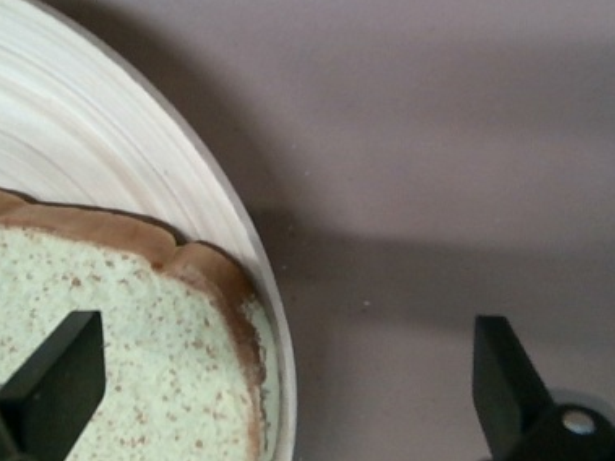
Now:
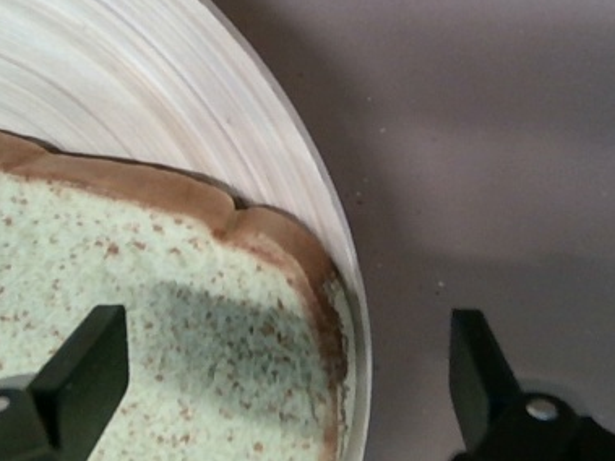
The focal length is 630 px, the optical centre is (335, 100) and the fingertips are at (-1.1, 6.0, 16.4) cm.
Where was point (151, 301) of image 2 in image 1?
[108, 324]
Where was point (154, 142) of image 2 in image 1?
[112, 191]
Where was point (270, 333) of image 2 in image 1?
[201, 346]
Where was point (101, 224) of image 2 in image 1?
[66, 262]
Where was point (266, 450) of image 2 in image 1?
[206, 446]
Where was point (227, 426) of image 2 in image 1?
[174, 427]
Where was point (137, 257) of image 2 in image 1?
[95, 287]
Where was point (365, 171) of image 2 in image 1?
[297, 207]
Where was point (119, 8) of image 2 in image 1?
[74, 86]
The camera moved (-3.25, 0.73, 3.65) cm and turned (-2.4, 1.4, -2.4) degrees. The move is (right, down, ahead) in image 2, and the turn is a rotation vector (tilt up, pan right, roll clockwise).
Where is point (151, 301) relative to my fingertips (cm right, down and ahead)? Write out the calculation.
Match in image 1: (108, 324)
Lens distortion: small
Without the rotation = (108, 324) rotated by (2.4, -1.4, 2.4) degrees = (85, 287)
Shift in x = 85 - 151 = -66 px
Pixels from centre = 85 - 335 = -250 px
Depth = (focal length × move right - pixels from centre × move ahead) / shift = (630 × (-3.25) - (-250) × 3.65) / (-66) = (-2047.5 - (-912.5)) / (-66) = -1135 / (-66) = 17.2 cm
Right of the camera = (x - centre x) × depth / focal length = (151 - 335) × 17.2 / 630 = -5.0 cm
Down from the camera = (y - centre y) × depth / focal length = (301 - 100) × 17.2 / 630 = 5.5 cm
Offset = (right, down, depth) - fingertips = (-5.0, 5.5, 17.2) - (-1.1, 6.0, 16.4) = (-3.9, -0.5, 0.8) cm
Would closing now pinch that exact spot? maybe
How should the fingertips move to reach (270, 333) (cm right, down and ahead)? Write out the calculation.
Match in image 1: (201, 346)
Lens distortion: small
Without the rotation = (201, 346) rotated by (2.4, -1.4, 2.4) degrees = (177, 311)
Shift in x = 177 - 270 = -93 px
Pixels from centre = 177 - 335 = -158 px
Depth = (focal length × move right - pixels from centre × move ahead) / shift = (630 × (-3.25) - (-158) × 3.65) / (-93) = (-2047.5 - (-576.7)) / (-93) = -1470.8 / (-93) = 15.8 cm
Right of the camera = (x - centre x) × depth / focal length = (270 - 335) × 15.8 / 630 = -1.6 cm
Down from the camera = (y - centre y) × depth / focal length = (333 - 100) × 15.8 / 630 = 5.8 cm
Offset = (right, down, depth) - fingertips = (-1.6, 5.8, 15.8) - (-1.1, 6.0, 16.4) = (-0.5, -0.2, -0.6) cm
Would closing now pinch that exact spot? yes
